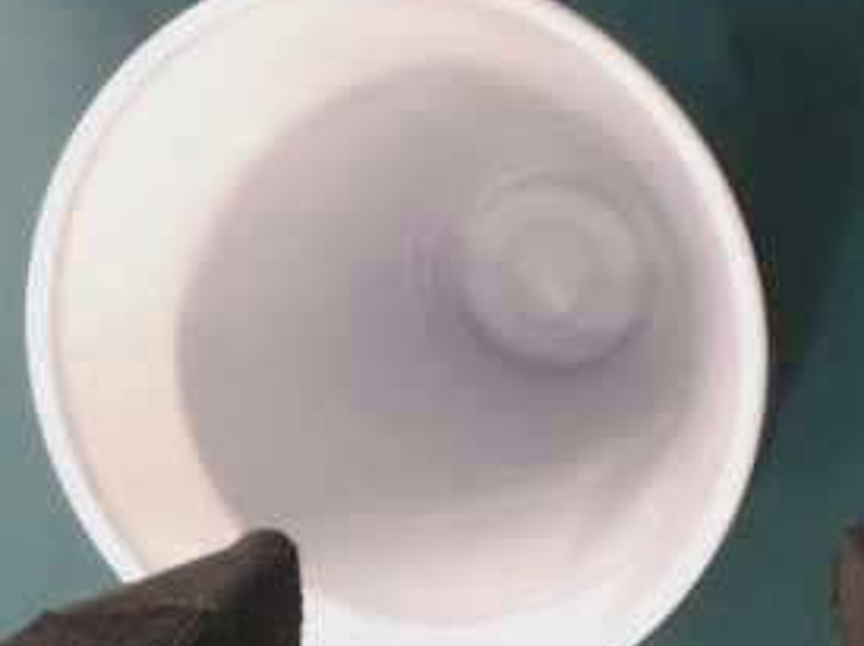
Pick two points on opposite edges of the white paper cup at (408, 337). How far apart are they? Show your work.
True size ~ 8.1 cm
Opposite edges: (87, 110), (712, 553)
Size in pixels = sqrt((712 - 87)**2 + (553 - 110)**2) = 766 px
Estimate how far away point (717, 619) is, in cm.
30.0
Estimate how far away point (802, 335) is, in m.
0.299
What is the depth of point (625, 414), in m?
0.274
